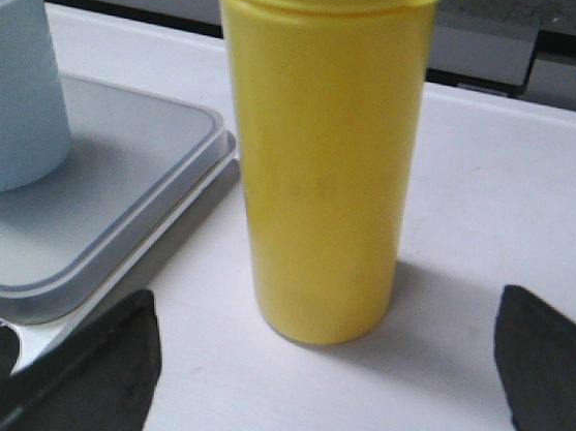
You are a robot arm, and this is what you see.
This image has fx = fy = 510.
- planar fingertip move to the cup at column 35, row 137: Left: 13 cm / up: 1 cm.
- the cup at column 35, row 137 distance from lens: 22 cm.
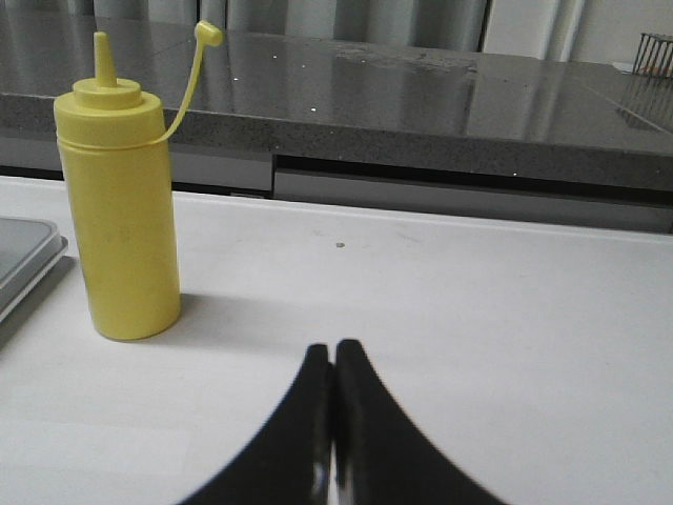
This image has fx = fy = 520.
- planar fingertip move to the bottle: Left: 13 cm / up: 2 cm.
- the scale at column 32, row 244 distance from lens: 40 cm.
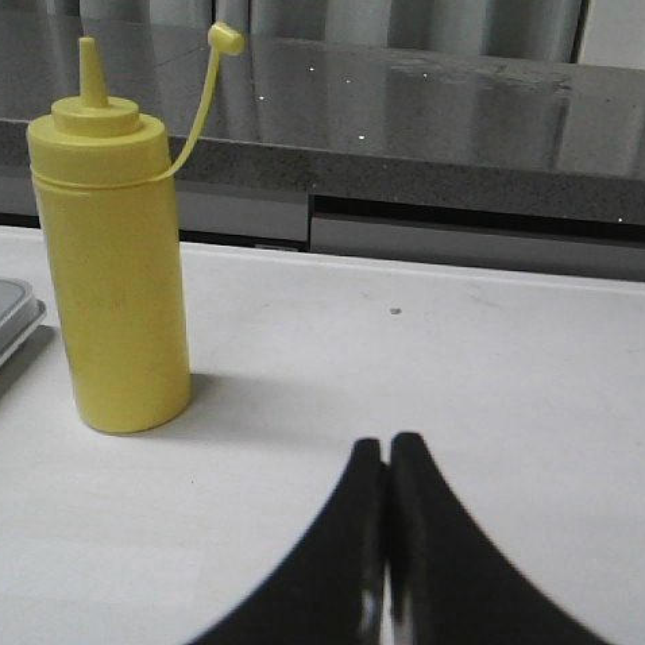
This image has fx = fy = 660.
- planar fingertip move to the bottle: Left: 13 cm / up: 2 cm.
- the bottle distance from lens: 30 cm.
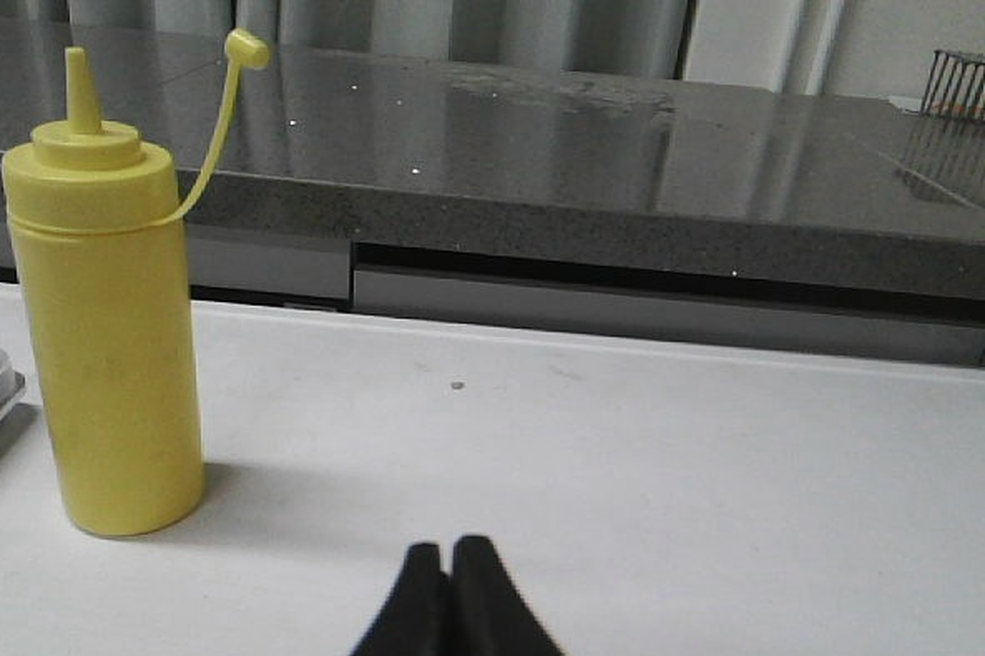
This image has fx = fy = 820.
- planar fingertip move to the bottle: Left: 13 cm / up: 2 cm.
- the bottle distance from lens: 30 cm.
